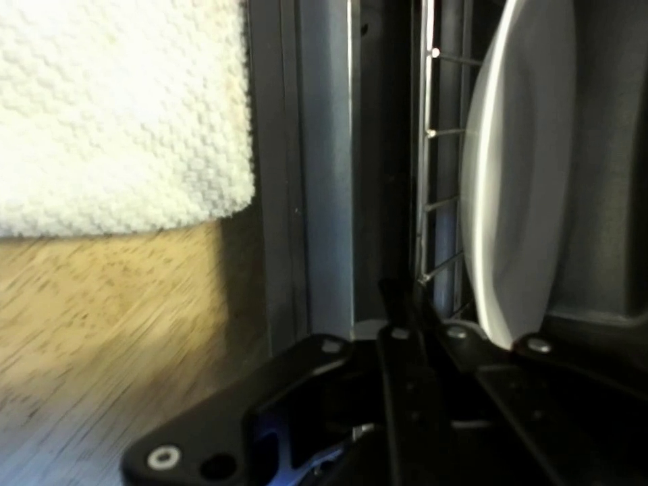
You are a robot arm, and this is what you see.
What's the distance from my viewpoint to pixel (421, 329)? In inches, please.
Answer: I'd say 5.2 in.
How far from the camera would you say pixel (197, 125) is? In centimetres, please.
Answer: Around 15.9 cm.
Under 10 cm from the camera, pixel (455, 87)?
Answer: No
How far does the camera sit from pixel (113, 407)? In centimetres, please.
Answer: It's 17.3 cm away.
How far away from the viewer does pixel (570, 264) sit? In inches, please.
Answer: I'd estimate 14.7 in.
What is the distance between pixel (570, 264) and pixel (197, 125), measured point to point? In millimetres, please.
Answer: 315 mm
